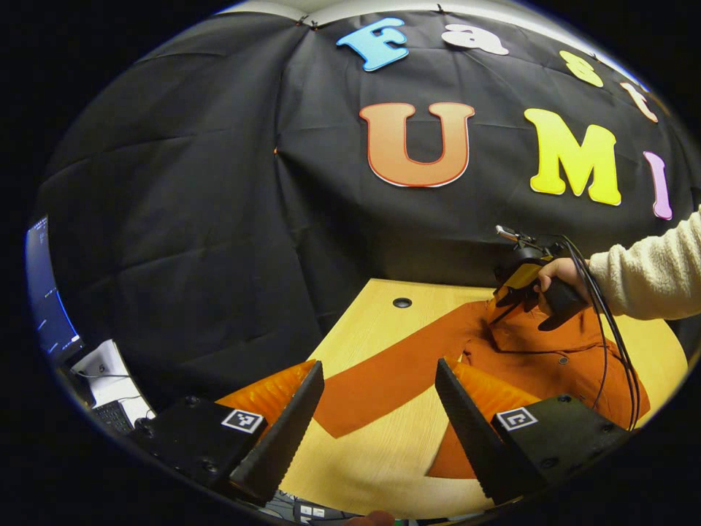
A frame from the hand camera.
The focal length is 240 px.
[request] What is the depth value of the point at <414, 248>, in centimeters?
[reply] 64.5
[request] Is the point at <364, 313> further away from the camera than the point at <510, 285>?
[reply] Yep
[request] From this vantage point, how far off is the point at <480, 425>, in centimeters?
[reply] 5.9
[request] Depth of the point at <465, 245> from the viewer, in centimeters?
[reply] 57.2
